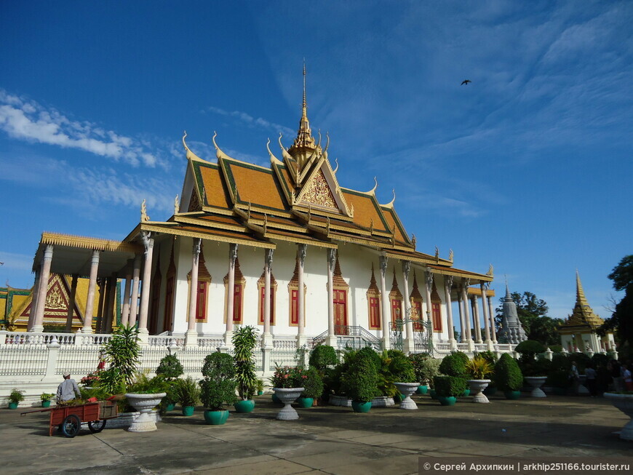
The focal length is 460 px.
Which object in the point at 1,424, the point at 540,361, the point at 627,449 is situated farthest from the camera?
the point at 540,361

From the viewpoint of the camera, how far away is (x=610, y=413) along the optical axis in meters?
10.2

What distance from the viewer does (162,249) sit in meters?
21.4

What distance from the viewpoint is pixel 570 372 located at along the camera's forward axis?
639 inches

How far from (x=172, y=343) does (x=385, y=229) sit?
15940 mm

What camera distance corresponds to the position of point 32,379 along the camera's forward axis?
39.8 ft

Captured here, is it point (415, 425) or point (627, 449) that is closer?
point (627, 449)

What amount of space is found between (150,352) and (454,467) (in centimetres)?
1195

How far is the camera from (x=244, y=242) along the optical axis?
1894cm

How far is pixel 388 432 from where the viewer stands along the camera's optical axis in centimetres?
770

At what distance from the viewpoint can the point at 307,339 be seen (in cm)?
2031

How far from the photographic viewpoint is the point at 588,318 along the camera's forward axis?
40.0m

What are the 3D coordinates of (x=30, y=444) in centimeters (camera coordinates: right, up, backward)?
(-426, -309, -683)

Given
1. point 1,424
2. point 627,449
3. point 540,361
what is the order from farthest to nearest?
point 540,361, point 1,424, point 627,449

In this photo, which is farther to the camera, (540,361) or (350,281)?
(350,281)

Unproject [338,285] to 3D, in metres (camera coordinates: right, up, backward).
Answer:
(1.15, -2.48, -23.67)

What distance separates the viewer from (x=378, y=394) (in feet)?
37.8

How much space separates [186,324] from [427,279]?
13.2 m

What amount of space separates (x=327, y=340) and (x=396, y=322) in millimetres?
4817

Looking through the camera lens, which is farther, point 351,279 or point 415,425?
point 351,279

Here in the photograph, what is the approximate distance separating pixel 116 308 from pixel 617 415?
28.2 metres

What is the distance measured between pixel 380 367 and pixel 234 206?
12.3 meters

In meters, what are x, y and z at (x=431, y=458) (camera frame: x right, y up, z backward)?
(1.43, -2.75, -5.69)
